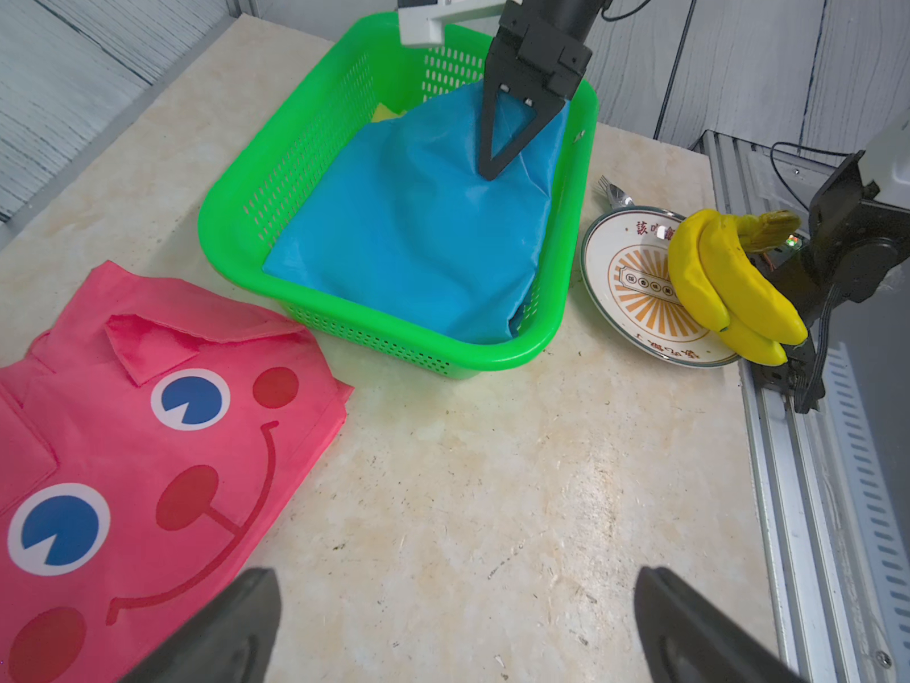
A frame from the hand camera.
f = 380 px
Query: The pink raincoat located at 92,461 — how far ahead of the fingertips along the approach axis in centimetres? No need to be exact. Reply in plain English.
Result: Around 14 cm forward.
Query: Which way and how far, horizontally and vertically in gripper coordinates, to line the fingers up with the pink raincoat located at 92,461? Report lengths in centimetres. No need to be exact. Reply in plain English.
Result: The in-plane displacement from the gripper axis to the pink raincoat located at 92,461 amounts to 23 cm left and 8 cm down.
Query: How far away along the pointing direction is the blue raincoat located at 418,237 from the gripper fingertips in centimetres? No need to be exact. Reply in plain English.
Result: 27 cm more.
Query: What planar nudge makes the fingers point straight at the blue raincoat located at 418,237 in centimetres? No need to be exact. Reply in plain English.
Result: Needs 2 cm left and 3 cm up to point at the blue raincoat located at 418,237.
